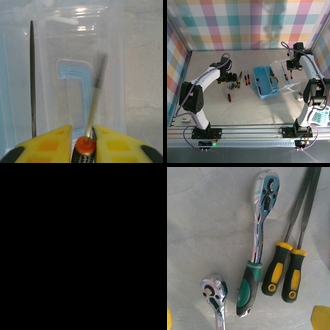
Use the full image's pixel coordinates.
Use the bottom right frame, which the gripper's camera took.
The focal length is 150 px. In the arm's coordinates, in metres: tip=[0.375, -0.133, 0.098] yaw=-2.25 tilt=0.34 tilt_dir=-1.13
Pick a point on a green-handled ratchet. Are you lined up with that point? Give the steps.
Green-handled ratchet: pixel (257, 242)
Going straight down, the gripper lands at: (230, 278)
Gap right in the image ≈ 0.026 m
Gap up in the image ≈ 0.041 m
Image right, in the arm's axes = (cos(yaw), sin(yaw)) = (cos(-2.25), sin(-2.25)) = (-0.628, -0.778)
Image up, in the arm's axes = (-sin(yaw), cos(yaw)) = (0.778, -0.628)
Move = gap right × image right + gap up × image up = 0.026 × (-0.628, -0.778) + 0.041 × (0.778, -0.628) = (0.016, -0.046) m
Target = tip + move = (0.375, -0.133) + (0.016, -0.046) = (0.391, -0.179) m
Length of the move = √(0.016² + (-0.046)²) = 0.049 m
Lined up (within 0.02 m)? 0.049 ≥ 0.02, so no
